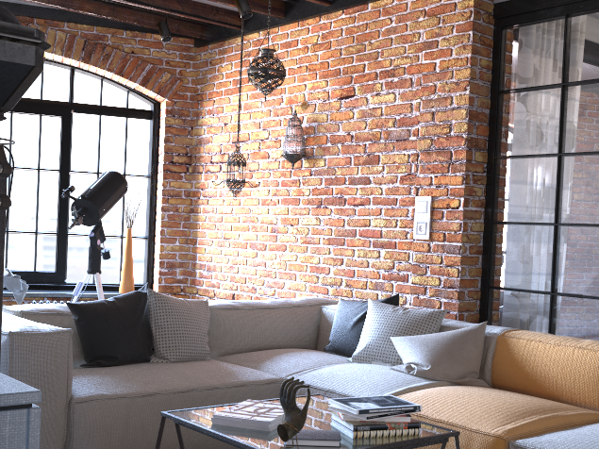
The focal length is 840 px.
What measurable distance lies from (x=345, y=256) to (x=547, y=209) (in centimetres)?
145

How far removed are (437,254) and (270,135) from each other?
1.87 meters

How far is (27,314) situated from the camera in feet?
13.3

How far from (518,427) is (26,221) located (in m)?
42.1

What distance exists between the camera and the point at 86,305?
13.4ft

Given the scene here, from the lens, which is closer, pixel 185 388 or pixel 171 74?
pixel 185 388

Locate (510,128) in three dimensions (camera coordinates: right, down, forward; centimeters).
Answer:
(120, -54, 475)

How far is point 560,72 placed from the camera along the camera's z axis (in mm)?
4507

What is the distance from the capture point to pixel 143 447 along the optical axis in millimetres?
3589

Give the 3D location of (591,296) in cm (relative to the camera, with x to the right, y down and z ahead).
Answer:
(151, 37, 429)

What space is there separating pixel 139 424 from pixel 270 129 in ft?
10.1

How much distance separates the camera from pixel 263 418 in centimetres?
285

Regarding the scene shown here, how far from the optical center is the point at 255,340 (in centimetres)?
479

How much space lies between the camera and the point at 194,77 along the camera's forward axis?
7.04m

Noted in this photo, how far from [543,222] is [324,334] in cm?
146

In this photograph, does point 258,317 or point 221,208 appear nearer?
point 258,317

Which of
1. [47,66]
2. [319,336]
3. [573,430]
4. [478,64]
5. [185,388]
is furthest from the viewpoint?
[47,66]

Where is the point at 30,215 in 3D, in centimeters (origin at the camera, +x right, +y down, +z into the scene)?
(-1358, -44, 4267)

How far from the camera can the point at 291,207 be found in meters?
5.97

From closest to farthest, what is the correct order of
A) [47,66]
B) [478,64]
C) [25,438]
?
[25,438] → [478,64] → [47,66]

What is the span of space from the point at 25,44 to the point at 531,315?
412cm

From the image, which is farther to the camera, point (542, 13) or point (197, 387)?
point (542, 13)

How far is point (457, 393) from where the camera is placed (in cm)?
360
